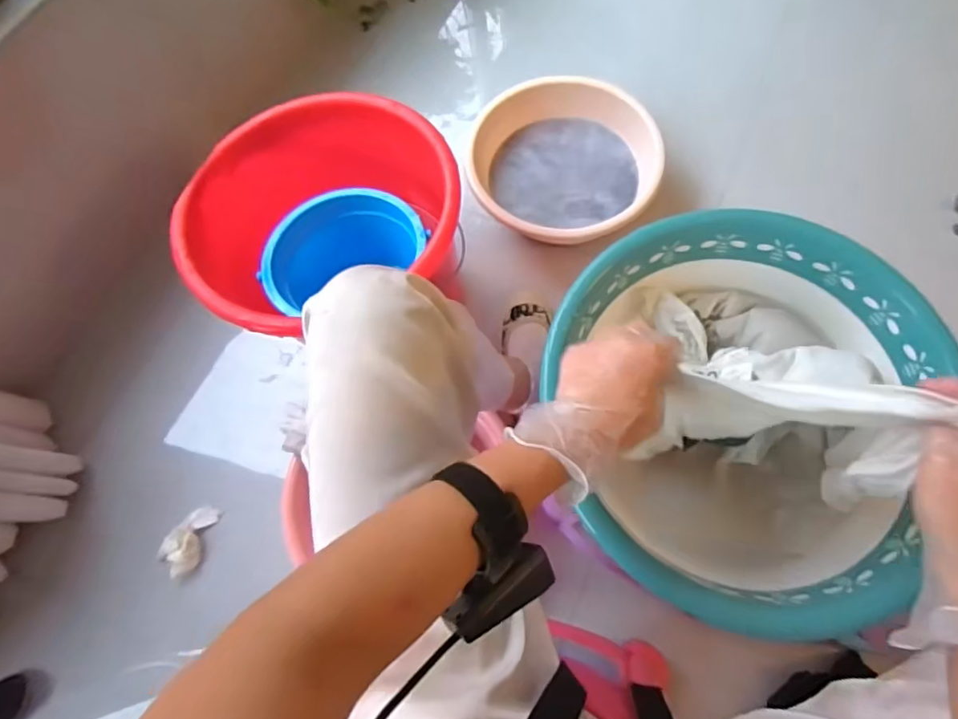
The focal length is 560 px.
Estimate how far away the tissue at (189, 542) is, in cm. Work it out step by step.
Edge pixels: (204, 506), (174, 579)
Actual size ≈ 11.3 cm
Apparent size = sqrt((204 - 174)^2 + (579 - 506)^2) = 79 px
Distance from the camera = focal length * actual size / apparent size = 560 * 11.3 / 79 = 80.1 cm
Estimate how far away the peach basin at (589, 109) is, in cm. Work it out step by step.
Edge pixels: (466, 160), (665, 160)
Actual size ≈ 34.4 cm
Apparent size = 665 - 466 = 199 px
Distance from the camera = focal length * actual size / apparent size = 560 * 34.4 / 199 = 96.8 cm
